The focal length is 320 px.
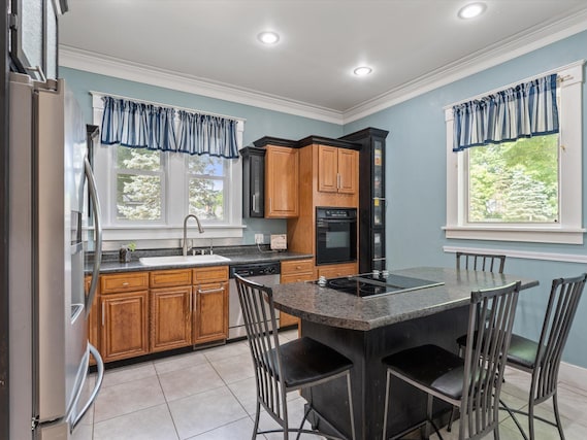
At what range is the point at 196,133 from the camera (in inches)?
145

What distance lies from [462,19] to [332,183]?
80.9 inches

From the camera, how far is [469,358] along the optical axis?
1.35 meters

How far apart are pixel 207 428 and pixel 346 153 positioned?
11.0 ft

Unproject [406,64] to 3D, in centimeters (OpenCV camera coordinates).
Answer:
(121, -167, 341)

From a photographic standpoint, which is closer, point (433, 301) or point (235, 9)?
point (433, 301)

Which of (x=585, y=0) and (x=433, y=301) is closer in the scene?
(x=433, y=301)

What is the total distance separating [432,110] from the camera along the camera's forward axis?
3668 millimetres

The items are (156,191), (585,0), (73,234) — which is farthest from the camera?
(156,191)

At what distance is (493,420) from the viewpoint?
58.7 inches

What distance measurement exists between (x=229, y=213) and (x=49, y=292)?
3164 millimetres

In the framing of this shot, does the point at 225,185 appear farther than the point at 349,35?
Yes

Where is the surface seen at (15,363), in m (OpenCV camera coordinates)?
(-0.72, 0.37, 0.81)

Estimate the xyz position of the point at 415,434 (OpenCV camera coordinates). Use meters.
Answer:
(0.73, 1.29, 1.92)

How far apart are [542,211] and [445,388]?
2.25 m

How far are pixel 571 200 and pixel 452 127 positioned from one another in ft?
4.29

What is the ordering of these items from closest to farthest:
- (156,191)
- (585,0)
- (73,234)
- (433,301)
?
1. (73,234)
2. (433,301)
3. (585,0)
4. (156,191)

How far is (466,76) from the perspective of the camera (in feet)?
11.0

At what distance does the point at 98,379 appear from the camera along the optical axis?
121cm

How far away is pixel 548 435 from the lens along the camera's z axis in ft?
6.47

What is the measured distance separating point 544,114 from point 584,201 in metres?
0.79

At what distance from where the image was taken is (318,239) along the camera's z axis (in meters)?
3.95

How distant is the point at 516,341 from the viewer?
2.00 meters
